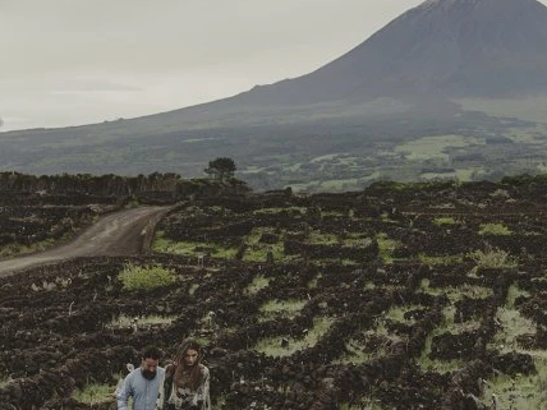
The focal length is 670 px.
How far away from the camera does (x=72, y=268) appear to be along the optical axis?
35.6 meters

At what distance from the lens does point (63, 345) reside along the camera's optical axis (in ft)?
62.3

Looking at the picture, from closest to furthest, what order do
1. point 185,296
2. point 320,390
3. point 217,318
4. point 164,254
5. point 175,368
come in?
point 175,368, point 320,390, point 217,318, point 185,296, point 164,254

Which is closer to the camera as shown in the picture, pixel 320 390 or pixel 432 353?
pixel 320 390

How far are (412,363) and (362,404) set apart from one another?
11.2 ft

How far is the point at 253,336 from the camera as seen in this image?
67.4 ft

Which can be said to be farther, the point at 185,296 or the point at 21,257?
the point at 21,257

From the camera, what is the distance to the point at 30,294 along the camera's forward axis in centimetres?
2863

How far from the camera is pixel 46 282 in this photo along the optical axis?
105 ft

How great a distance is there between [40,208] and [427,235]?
1409 inches

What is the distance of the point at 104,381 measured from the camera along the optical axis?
55.7ft

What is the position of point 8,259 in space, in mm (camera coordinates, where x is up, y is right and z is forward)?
(-3404, -16218, 41729)

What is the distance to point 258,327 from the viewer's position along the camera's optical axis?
21183 mm

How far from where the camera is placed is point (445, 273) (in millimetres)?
29585

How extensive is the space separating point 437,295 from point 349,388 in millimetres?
11576

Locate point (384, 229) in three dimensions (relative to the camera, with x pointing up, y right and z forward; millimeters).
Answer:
(-1686, 7546, 45679)

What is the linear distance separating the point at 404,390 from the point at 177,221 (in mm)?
40113

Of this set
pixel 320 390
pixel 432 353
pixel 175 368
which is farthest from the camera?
pixel 432 353

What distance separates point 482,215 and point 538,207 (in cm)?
824

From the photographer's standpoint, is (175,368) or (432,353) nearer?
(175,368)

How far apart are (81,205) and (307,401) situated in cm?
5513

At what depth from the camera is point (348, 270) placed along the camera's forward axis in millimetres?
31439

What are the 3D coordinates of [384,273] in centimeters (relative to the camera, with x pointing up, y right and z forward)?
(-304, 485, 2931)
